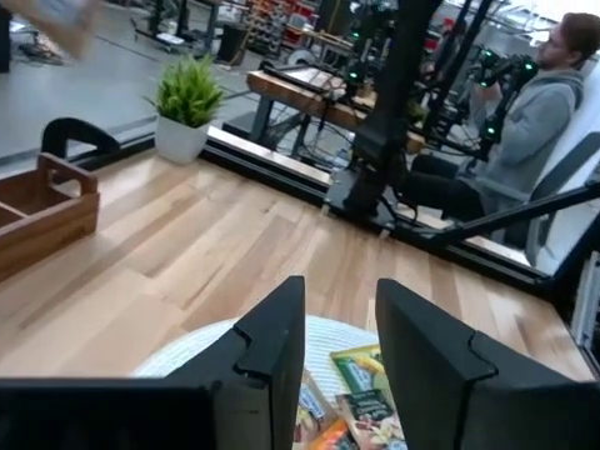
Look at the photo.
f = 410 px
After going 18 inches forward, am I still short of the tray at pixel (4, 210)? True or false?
false
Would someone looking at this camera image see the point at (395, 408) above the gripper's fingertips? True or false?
false
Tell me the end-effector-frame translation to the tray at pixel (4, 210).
28.2 centimetres left / 5.1 centimetres down / 23.9 centimetres forward
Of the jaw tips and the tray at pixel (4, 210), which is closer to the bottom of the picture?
the jaw tips
